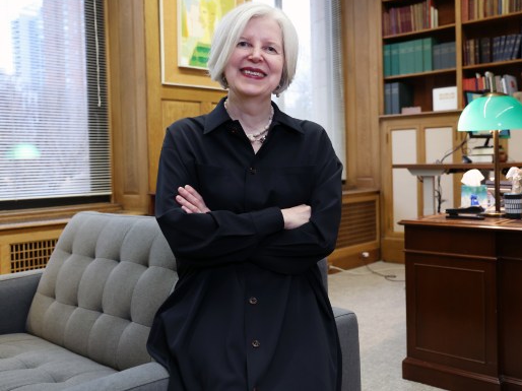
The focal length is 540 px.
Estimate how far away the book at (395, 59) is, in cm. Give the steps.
Endpoints: (394, 43), (395, 75)
Real size ≈ 32.4 cm
Apparent size = √((395 − 394)² + (75 − 43)²) = 32 px
Distance from the camera = focal length × real size / apparent size = 540 × 32.4 / 32 = 546.8 cm
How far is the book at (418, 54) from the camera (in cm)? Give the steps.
Endpoints: (418, 39), (419, 72)
Real size ≈ 33.2 cm
Apparent size = √((419 − 418)² + (72 − 39)²) = 33 px
Distance from the camera = focal length × real size / apparent size = 540 × 33.2 / 33 = 543.3 cm
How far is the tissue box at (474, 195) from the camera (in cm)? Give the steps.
Endpoints: (460, 197), (488, 197)
Real size ≈ 15.3 cm
Apparent size = 488 − 460 = 28 px
Distance from the camera = focal length × real size / apparent size = 540 × 15.3 / 28 = 295.1 cm
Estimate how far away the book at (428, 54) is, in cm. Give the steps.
Endpoints: (427, 37), (427, 71)
Real size ≈ 33.2 cm
Apparent size = 71 − 37 = 34 px
Distance from the camera = focal length × real size / apparent size = 540 × 33.2 / 34 = 527.3 cm
